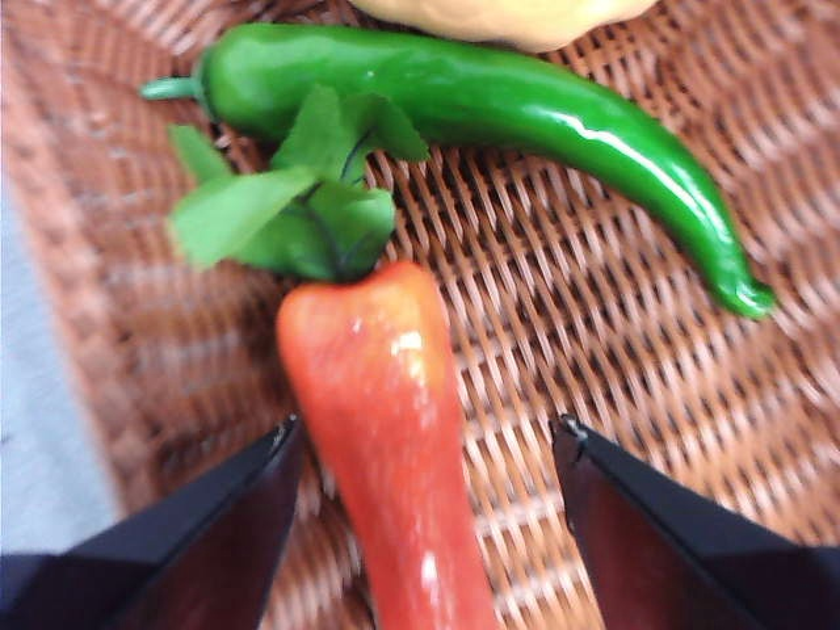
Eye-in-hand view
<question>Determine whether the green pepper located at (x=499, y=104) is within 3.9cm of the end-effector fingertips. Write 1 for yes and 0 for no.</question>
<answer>0</answer>
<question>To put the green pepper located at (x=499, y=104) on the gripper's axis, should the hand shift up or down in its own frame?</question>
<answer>up</answer>
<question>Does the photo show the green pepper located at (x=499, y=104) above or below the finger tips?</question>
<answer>above</answer>
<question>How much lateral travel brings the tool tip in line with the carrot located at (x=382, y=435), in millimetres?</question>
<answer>11mm left</answer>
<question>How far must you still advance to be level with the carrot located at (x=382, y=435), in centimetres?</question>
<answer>0.7cm</answer>
